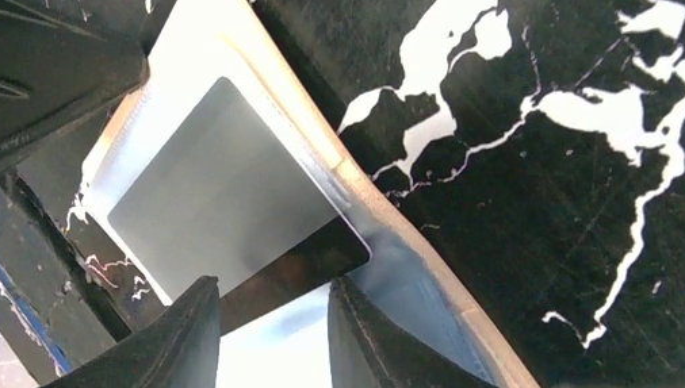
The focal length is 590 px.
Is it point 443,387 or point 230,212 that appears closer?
point 443,387

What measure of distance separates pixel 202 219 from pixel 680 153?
4.73 inches

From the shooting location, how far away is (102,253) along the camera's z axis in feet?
0.74

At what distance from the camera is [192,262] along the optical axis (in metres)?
0.18

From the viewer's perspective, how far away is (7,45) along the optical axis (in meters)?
0.13

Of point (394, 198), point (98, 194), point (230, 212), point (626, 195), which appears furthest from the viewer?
point (98, 194)

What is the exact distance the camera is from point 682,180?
0.10 metres

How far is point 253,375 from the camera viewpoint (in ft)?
0.61

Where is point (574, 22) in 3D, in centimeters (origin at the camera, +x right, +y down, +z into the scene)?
(3.8, -2.8, 10.1)

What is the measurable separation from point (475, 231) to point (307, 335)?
0.206 ft

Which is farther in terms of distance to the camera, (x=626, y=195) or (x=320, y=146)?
(x=320, y=146)

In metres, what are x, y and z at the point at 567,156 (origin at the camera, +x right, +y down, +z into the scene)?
(0.040, -0.007, 0.110)

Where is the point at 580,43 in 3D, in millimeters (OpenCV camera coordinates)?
(39, -25, 102)

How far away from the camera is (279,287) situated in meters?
0.16

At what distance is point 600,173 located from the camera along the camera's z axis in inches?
4.27

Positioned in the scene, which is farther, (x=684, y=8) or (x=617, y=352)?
(x=617, y=352)

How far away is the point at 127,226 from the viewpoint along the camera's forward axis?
0.636ft

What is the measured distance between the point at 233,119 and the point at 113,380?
8.5 cm

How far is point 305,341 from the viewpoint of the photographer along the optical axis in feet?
0.55

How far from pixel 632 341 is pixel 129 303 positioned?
0.593ft

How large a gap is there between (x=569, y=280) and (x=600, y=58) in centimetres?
4.3

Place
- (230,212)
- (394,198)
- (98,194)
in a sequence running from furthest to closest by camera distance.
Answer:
(98,194)
(230,212)
(394,198)
